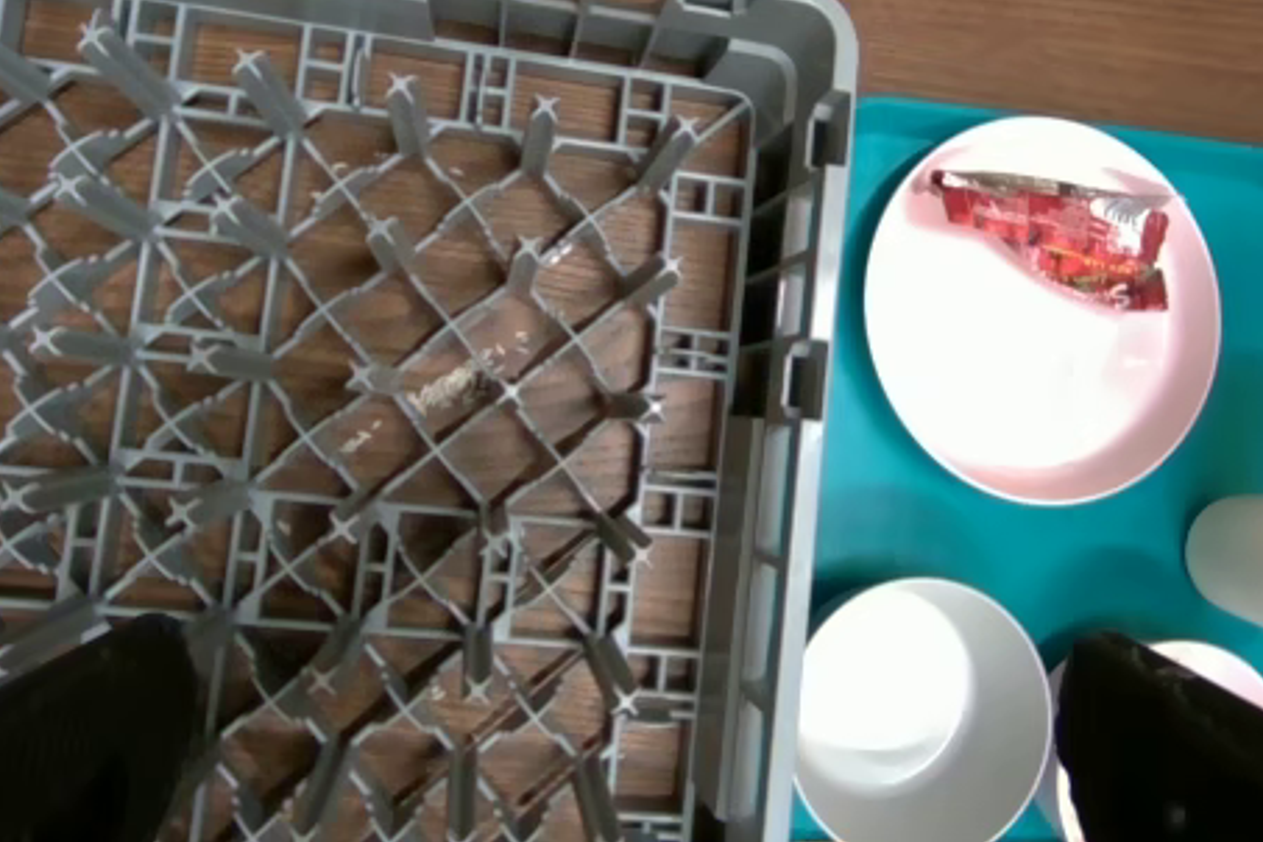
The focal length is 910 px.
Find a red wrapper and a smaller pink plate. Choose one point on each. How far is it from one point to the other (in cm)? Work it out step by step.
Red wrapper: at (1083, 232), depth ≈ 43.3 cm
Smaller pink plate: at (1046, 386), depth ≈ 44.8 cm
Offset across the image ≈ 7.5 cm
Depth offset = 44.8 - 43.3 = 1.5 cm
Total distance = √(offset across the image² + depth offset²) = √(7.5² + 1.5²) = 7.6 cm
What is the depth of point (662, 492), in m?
0.404
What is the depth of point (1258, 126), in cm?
48.6
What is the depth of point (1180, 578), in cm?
45.5
